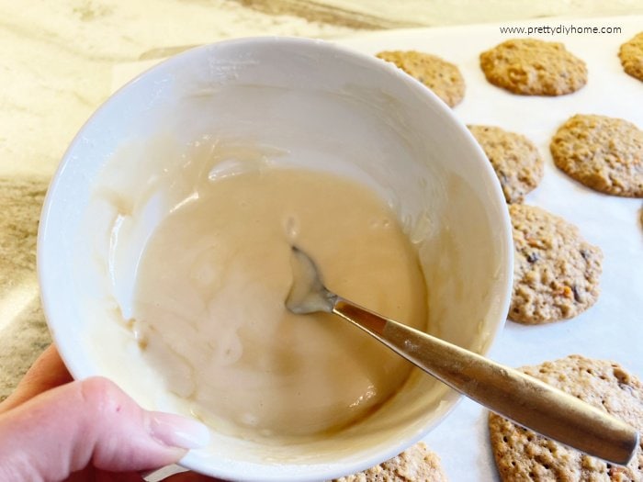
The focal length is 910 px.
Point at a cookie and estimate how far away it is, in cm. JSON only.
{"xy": [550, 267], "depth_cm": 41.7}
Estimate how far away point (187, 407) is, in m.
0.311
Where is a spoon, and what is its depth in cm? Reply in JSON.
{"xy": [476, 373], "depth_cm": 27.3}
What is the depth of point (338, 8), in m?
0.530
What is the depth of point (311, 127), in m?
0.367
